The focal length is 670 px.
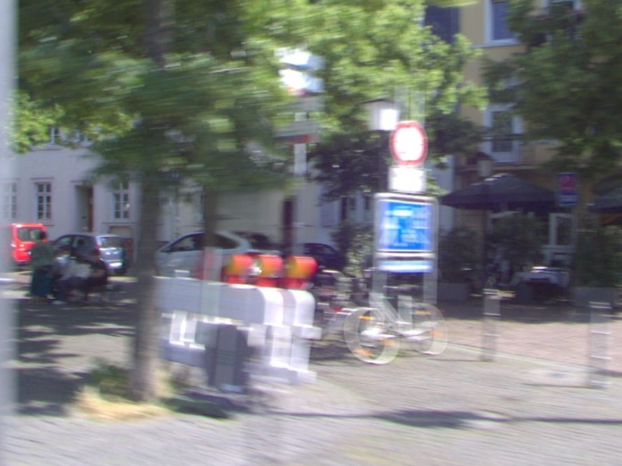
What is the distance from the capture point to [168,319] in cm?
725

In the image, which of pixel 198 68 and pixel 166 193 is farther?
pixel 198 68

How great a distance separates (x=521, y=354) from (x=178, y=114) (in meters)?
6.06

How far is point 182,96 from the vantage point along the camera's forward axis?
17.7 ft

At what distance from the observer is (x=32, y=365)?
25.7ft

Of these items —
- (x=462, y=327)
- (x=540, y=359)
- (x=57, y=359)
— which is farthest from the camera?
(x=462, y=327)

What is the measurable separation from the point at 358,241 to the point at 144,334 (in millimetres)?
13291

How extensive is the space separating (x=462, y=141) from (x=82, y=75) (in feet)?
39.9

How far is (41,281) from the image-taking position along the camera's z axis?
580 inches

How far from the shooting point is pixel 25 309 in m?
13.0

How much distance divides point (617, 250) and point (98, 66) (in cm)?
1294

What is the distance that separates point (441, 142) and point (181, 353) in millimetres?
10984

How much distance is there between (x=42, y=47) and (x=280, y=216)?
23.8 metres

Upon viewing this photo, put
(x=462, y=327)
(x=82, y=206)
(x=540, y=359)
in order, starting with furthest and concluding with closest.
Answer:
1. (x=82, y=206)
2. (x=462, y=327)
3. (x=540, y=359)

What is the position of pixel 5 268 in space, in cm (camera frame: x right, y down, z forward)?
(-155, 17, 349)

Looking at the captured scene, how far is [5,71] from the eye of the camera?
343 cm

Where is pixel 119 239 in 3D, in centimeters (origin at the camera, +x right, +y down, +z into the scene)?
(-701, 23, 2505)

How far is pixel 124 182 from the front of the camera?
555 centimetres

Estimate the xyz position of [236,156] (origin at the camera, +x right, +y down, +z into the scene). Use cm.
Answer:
(-72, -72, 661)

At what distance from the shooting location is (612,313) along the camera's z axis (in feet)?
47.9

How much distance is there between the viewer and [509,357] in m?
9.09

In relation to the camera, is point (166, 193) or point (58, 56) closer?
point (58, 56)

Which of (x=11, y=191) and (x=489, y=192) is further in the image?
(x=489, y=192)
